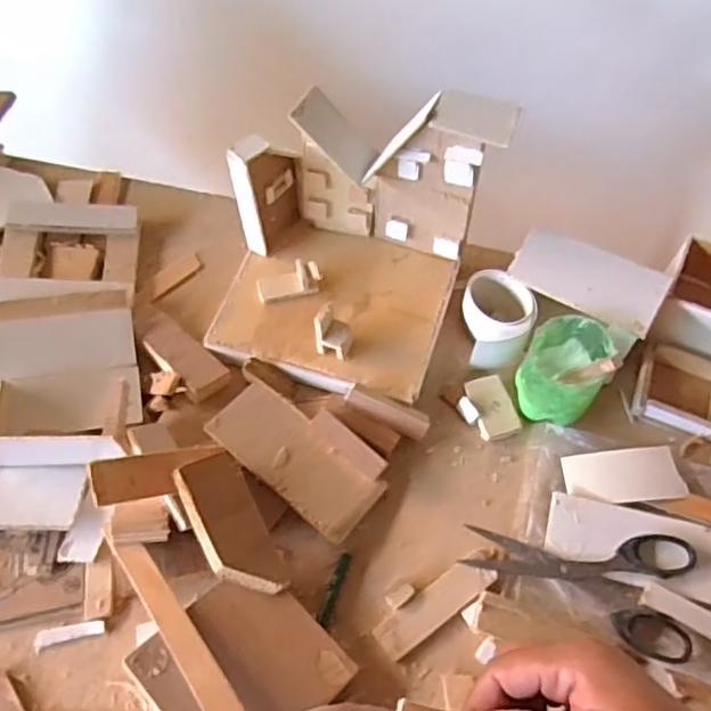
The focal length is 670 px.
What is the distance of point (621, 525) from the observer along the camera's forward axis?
464 mm

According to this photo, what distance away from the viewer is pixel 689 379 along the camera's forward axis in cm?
54.0

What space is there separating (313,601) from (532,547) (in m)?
0.155

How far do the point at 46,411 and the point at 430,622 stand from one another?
0.306 m

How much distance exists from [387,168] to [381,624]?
32.3cm

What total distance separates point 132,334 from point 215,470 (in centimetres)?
14.4

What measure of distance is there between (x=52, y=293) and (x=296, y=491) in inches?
10.22

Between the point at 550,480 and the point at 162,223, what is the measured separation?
405 mm

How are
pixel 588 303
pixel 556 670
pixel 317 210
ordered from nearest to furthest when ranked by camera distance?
pixel 556 670 < pixel 588 303 < pixel 317 210

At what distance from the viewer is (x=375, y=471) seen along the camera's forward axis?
48.1 centimetres

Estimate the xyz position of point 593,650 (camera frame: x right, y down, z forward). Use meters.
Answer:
(0.110, 0.136, 0.311)

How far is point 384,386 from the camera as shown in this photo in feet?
1.679

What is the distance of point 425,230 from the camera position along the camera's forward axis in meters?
0.553

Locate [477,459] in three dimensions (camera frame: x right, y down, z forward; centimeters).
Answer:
(9.3, 7.9, 51.0)

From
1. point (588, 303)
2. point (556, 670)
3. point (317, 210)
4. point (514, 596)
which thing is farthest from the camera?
point (317, 210)

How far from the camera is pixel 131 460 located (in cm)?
45.1

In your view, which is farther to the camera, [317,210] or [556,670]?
[317,210]

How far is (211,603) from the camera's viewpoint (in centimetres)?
42.5

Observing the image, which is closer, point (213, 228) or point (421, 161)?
point (421, 161)

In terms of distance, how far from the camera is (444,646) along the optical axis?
44.0cm

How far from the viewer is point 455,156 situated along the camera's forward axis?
1.536 ft

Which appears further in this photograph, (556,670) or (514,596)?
(514,596)

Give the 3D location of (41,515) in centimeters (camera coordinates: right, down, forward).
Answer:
(-21.6, 11.0, 46.4)
